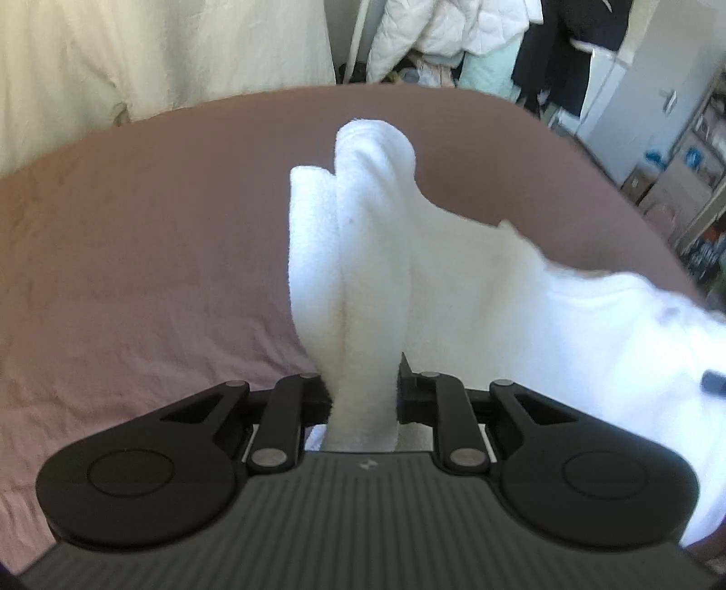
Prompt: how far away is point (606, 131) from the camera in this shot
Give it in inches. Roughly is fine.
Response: I'd say 89 inches.

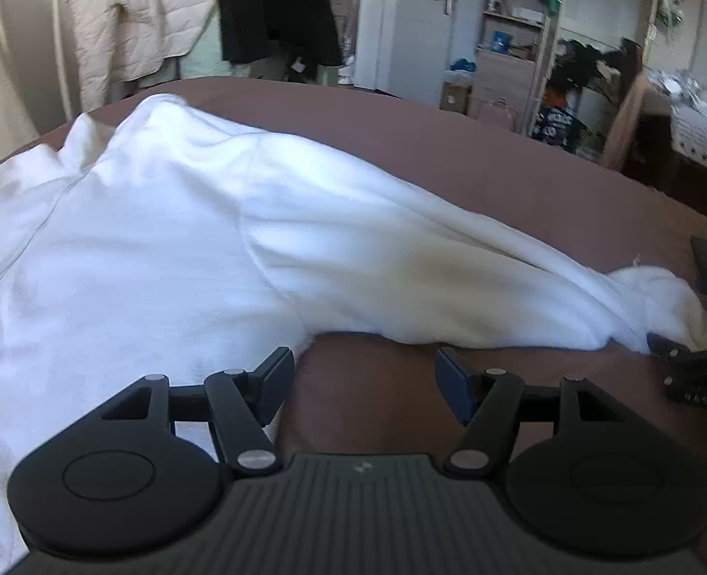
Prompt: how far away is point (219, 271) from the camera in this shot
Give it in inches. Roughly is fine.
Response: I'd say 9 inches.

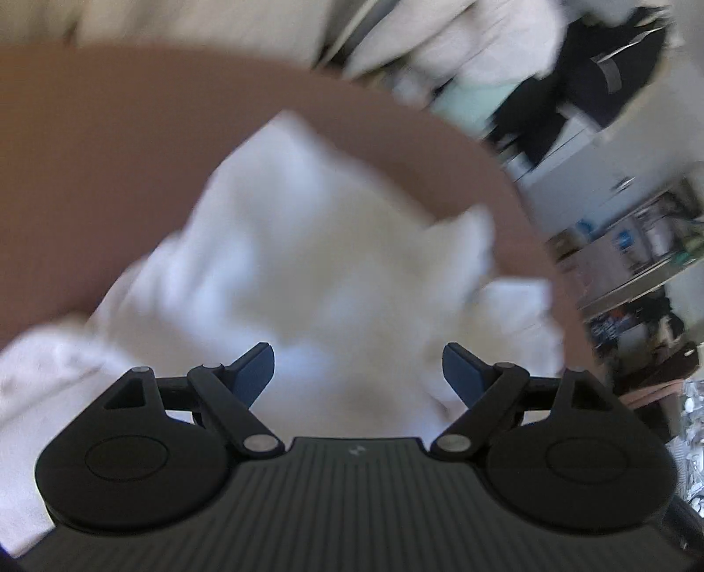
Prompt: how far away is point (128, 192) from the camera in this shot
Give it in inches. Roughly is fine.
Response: I'd say 7 inches.

